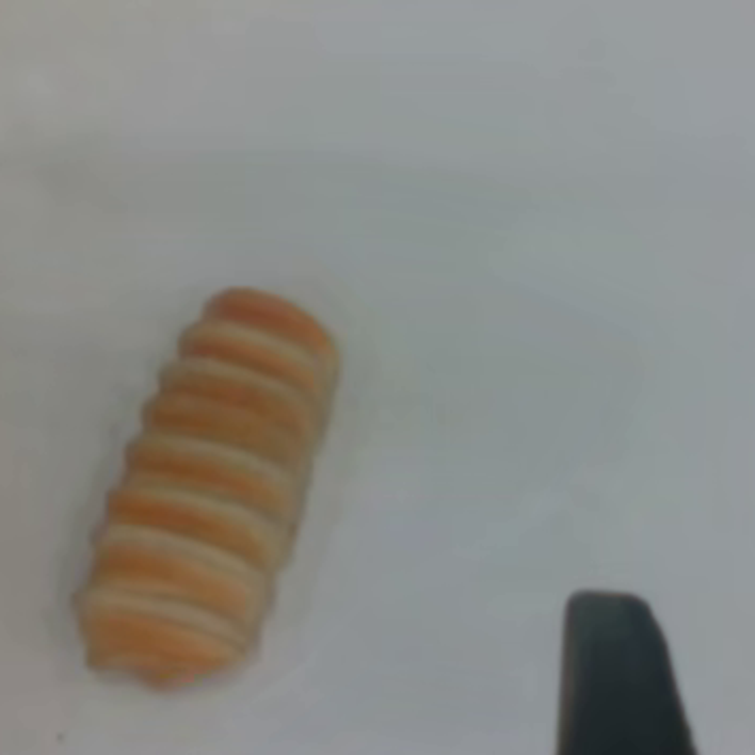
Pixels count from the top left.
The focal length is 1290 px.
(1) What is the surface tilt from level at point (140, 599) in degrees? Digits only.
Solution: 15
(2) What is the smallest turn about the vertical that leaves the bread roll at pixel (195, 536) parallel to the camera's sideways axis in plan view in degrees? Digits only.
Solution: 77
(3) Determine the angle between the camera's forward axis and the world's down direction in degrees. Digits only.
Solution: 28
